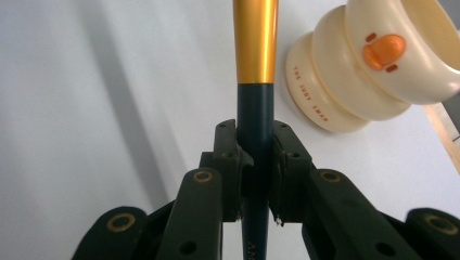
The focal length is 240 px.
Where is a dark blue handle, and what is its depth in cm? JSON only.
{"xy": [255, 134], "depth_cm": 7.7}
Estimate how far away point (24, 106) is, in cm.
12.2
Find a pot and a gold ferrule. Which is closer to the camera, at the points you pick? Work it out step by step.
Pot: pixel (358, 70), depth ≈ 15.8 cm
Gold ferrule: pixel (255, 37), depth ≈ 6.6 cm
Depths: 6.6 < 15.8
Answer: gold ferrule
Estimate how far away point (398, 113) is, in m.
0.180
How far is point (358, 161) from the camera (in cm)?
23.0
